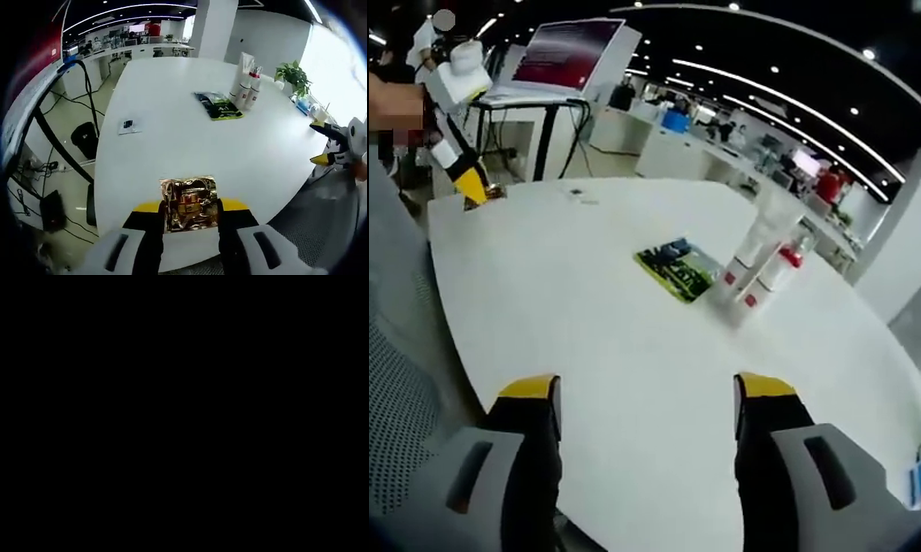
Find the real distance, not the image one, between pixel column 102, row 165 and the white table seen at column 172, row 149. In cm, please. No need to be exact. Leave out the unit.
13
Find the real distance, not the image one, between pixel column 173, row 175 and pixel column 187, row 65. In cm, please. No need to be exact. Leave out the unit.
71
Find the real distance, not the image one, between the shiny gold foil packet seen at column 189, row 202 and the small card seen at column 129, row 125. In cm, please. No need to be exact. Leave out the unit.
21
